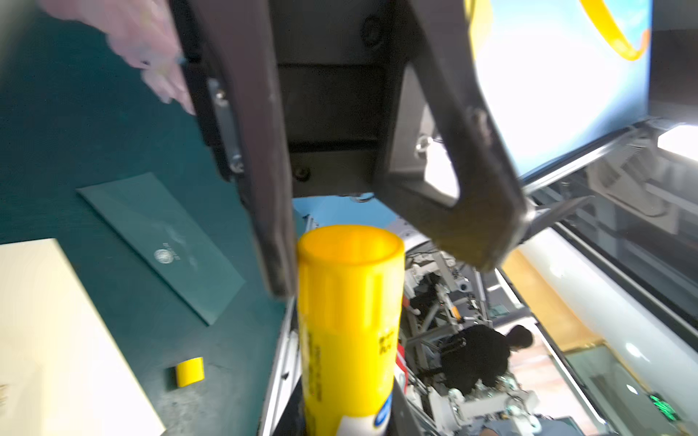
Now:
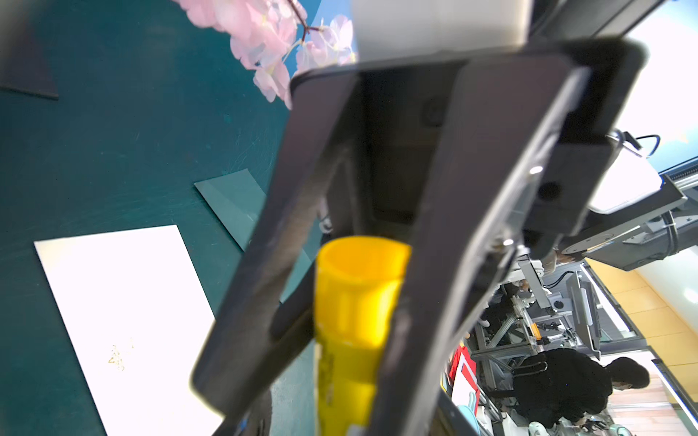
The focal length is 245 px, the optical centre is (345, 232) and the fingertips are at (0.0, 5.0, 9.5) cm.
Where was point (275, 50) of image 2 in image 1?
[164, 51]
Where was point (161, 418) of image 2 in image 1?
out of view
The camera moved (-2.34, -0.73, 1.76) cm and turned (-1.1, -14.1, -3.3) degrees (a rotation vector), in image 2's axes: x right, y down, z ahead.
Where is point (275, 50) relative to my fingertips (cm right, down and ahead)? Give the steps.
Match in image 1: (164, 51)
Lens distortion: small
With the camera's turn undone = (164, 51) rotated by (1.1, 14.1, 3.3) degrees = (252, 60)
Disparity in x = 252 − 275 = -23 px
Pixels from centre = 252 − 345 = -93 px
Depth = (focal length × move right − pixels from centre × move ahead) ÷ disparity = (245 × (-2.34) − (-93) × 1.76) ÷ (-23) = (-573.3 − (-163.68)) ÷ (-23) = -409.62 ÷ (-23) = 17.8 cm
Right of the camera ≈ -5.1 cm
Down from the camera ≈ -12.5 cm
From the fingertips = (right, down, depth) − fingertips = (-5.1, -12.5, 17.8) − (0.0, 5.0, 9.5) = (-5.1, -17.5, 8.3) cm
Is that point where the fingertips would close? no
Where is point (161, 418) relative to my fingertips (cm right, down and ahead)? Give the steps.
Match in image 1: out of view, so can't triangulate
Depth by eye ≈ 21.7 cm
Right of the camera ≈ -16.4 cm
Down from the camera ≈ 15.5 cm
From the fingertips = (right, down, depth) − fingertips = (-16.4, 15.5, 21.7) − (0.0, 5.0, 9.5) = (-16.4, 10.5, 12.2) cm
Is that point where the fingertips would close? no
